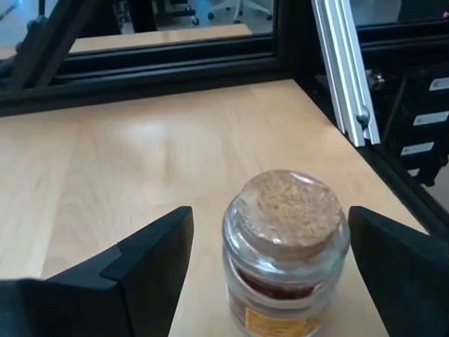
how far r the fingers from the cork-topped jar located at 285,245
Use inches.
1.2
